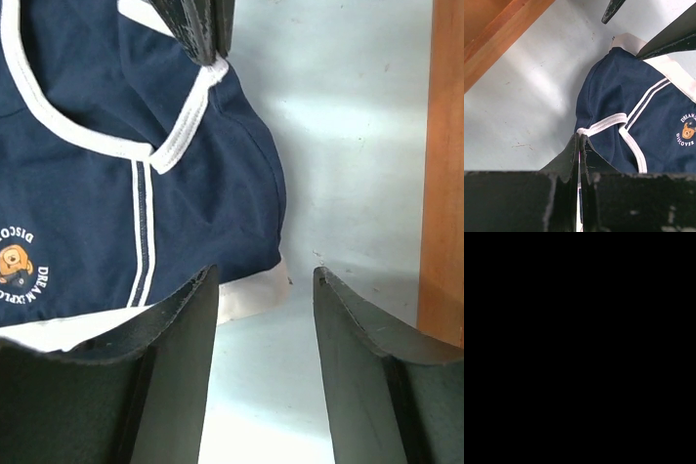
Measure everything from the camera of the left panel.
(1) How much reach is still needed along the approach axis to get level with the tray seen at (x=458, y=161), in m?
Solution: 0.024m
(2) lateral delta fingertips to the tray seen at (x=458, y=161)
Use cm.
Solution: Right by 7.0cm
